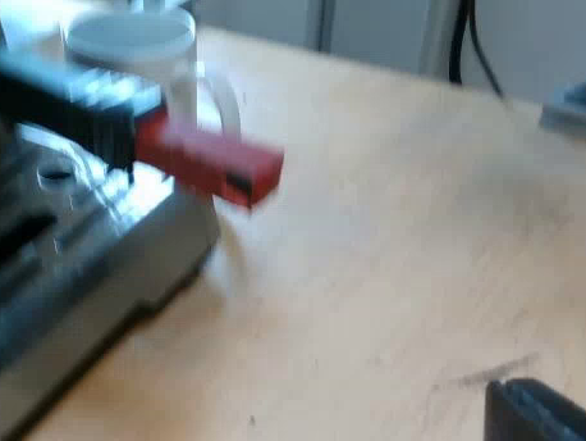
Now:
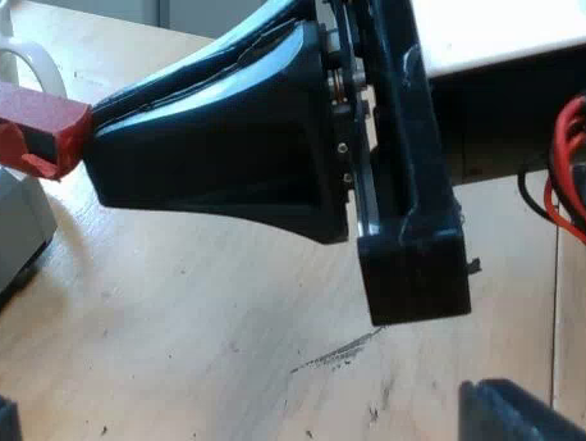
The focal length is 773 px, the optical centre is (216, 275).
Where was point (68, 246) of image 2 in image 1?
[228, 253]
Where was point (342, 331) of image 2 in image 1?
[486, 355]
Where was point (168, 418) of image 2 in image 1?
[311, 418]
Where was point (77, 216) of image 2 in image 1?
[238, 227]
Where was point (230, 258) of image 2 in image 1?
[380, 277]
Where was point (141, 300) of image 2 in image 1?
[292, 309]
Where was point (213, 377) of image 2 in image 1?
[356, 386]
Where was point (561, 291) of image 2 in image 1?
out of view
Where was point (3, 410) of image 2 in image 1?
on the gripper
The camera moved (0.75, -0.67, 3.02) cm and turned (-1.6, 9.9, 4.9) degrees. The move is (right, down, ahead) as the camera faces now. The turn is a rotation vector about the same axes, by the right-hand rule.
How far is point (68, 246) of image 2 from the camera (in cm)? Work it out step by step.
Match in image 1: (228, 253)
Lens distortion: small
Without the rotation = (228, 253) rotated by (1.6, -9.9, -4.9) degrees = (91, 236)
Shift in x = 91 - 68 = 23 px
Pixels from centre = 91 - 216 = -125 px
Depth = (focal length * move right - pixels from centre * move ahead) / shift = (773 * 0.75 - (-125) * 3.02) / 23 = (579.75 - (-377.5)) / 23 = 957.25 / 23 = 41.6 cm
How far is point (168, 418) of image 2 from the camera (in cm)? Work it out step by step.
Match in image 1: (311, 418)
Lens distortion: small
Without the rotation = (311, 418) rotated by (1.6, -9.9, -4.9) degrees = (188, 392)
Shift in y = 392 - 418 = -26 px
Pixels from centre = 392 - 275 = 117 px
Depth = (focal length * move down - pixels from centre * move ahead) / shift = (773 * (-0.67) - 117 * 3.02) / (-26) = (-517.91 - 353.34) / (-26) = -871.25 / (-26) = 33.5 cm
